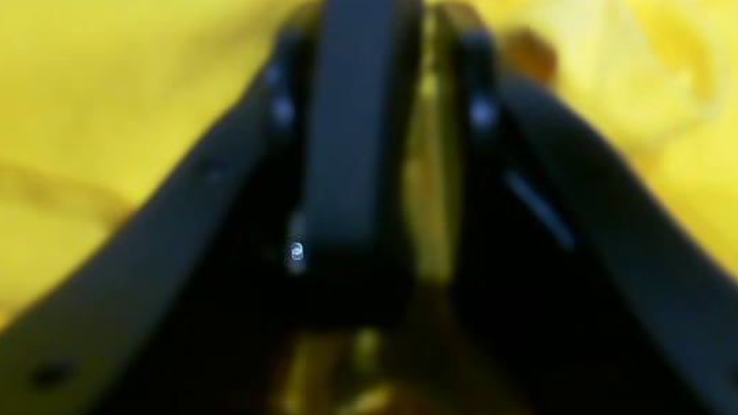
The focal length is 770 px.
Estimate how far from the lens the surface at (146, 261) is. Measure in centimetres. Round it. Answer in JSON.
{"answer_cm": 7}

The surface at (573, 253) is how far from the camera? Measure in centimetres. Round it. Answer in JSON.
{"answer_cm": 8}

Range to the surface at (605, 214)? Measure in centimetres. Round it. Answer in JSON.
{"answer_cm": 8}

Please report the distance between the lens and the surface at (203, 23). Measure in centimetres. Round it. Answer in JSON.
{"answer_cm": 11}

